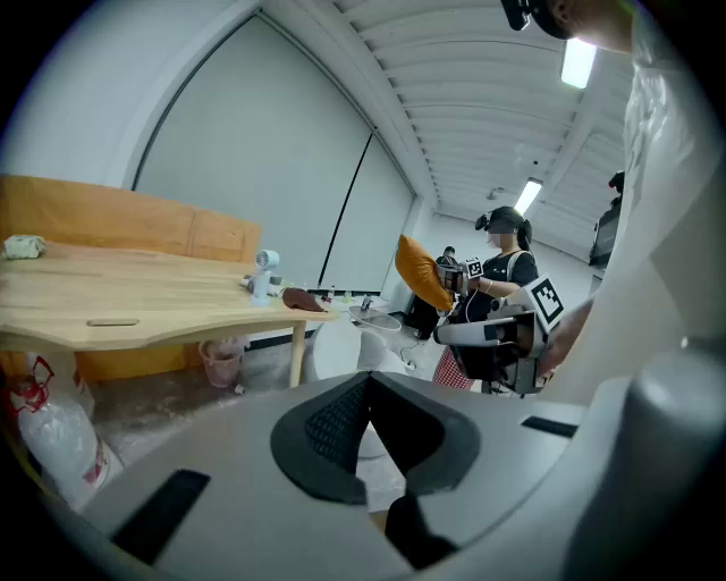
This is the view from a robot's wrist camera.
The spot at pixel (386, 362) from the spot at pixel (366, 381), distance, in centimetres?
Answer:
about 135.2 cm
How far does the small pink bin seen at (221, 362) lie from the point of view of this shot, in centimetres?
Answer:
about 75.9 cm
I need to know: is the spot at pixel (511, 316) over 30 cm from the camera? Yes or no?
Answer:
no
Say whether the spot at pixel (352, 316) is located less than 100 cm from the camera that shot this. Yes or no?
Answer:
no
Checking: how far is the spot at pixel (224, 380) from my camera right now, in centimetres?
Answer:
about 79.1 cm
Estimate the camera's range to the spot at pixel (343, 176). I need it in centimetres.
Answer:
about 166.5 cm
